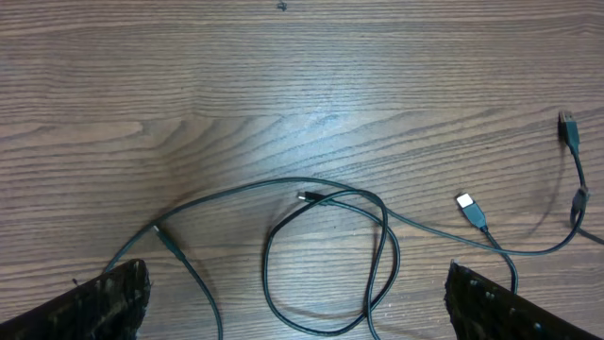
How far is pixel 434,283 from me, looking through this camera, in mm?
332 mm
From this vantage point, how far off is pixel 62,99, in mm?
275 mm
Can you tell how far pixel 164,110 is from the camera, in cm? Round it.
29 cm
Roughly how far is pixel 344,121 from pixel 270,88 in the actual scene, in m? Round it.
0.08 m
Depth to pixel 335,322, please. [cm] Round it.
32 cm
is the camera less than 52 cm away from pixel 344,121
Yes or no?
yes
